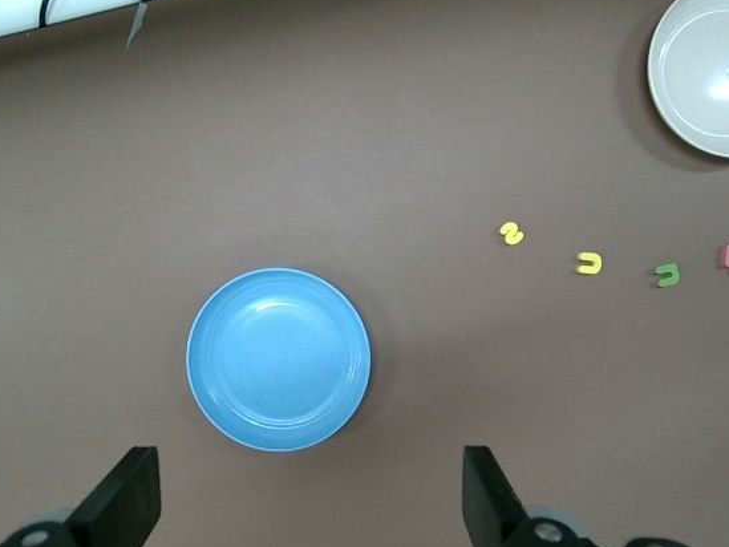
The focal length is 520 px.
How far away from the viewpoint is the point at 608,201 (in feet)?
1.892

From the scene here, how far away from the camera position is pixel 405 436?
57.9 cm

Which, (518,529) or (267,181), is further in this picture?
(267,181)

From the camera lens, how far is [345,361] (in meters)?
0.564

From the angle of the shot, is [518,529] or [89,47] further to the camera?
[89,47]

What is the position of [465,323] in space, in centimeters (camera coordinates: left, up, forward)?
(-11.1, -5.5, 57.7)

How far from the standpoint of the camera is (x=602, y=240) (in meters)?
0.578

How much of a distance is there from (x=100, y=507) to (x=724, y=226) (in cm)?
66.1

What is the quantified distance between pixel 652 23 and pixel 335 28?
0.352 m

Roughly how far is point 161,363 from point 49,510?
0.214 m

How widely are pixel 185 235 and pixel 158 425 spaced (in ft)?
0.711

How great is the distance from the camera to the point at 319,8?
0.567 meters

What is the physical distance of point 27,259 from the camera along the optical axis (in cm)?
56.8

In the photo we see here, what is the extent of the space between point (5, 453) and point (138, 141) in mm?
388

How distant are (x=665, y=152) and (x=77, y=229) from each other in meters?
0.665

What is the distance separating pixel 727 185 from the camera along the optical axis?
0.578 m

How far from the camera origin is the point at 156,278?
22.46 inches

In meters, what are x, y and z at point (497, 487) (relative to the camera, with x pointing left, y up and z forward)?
(-0.032, -0.052, 0.126)

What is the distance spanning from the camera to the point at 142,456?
0.140 meters

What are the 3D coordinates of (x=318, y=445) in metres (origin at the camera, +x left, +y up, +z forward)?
(0.053, -0.192, 0.578)

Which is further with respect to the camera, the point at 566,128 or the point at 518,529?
the point at 566,128
